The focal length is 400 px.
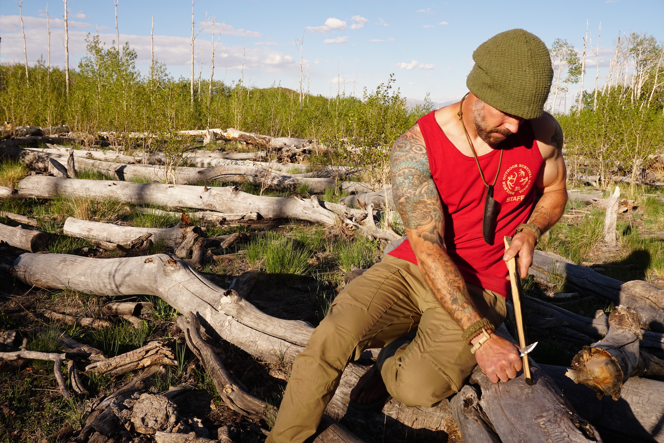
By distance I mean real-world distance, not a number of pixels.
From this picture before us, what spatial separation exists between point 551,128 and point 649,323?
6.84ft

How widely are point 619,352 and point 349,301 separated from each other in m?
1.43

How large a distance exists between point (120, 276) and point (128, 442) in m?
2.07

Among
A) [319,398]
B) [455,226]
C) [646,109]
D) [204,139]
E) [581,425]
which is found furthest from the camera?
[204,139]

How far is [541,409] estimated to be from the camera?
67.0 inches

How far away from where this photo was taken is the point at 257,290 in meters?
4.30

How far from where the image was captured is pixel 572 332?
3418 mm

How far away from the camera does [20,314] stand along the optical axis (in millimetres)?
3666

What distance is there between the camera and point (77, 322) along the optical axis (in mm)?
3576

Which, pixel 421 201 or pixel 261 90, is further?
pixel 261 90

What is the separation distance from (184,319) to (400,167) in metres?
2.24

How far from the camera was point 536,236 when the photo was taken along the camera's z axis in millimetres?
2332

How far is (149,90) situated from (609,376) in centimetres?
1435

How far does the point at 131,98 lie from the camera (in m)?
12.8

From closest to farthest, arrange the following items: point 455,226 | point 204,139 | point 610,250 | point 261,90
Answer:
point 455,226 < point 610,250 < point 204,139 < point 261,90

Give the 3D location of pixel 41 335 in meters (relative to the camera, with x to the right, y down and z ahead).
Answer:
(-2.33, 0.91, 3.20)

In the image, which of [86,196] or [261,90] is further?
[261,90]

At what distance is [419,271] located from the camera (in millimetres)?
2506

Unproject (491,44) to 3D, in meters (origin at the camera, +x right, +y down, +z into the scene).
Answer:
(0.85, -0.94, 2.12)

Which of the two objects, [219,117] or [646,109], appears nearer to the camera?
[646,109]

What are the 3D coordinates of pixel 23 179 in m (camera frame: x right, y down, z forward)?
(-5.58, -0.75, 7.24)

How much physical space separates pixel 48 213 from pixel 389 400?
21.6ft

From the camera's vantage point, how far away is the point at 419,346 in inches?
87.2
